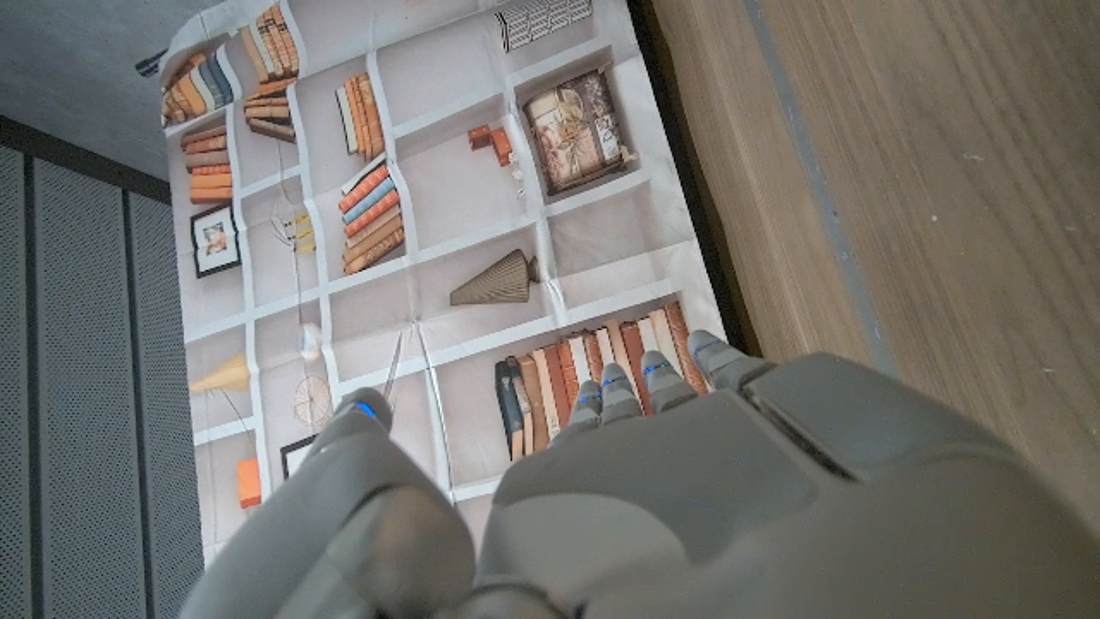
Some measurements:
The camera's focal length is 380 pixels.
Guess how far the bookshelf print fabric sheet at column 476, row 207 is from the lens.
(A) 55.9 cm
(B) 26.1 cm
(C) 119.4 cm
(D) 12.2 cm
A
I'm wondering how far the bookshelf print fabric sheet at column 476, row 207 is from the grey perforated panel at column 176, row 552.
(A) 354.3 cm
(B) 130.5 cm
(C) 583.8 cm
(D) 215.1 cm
B
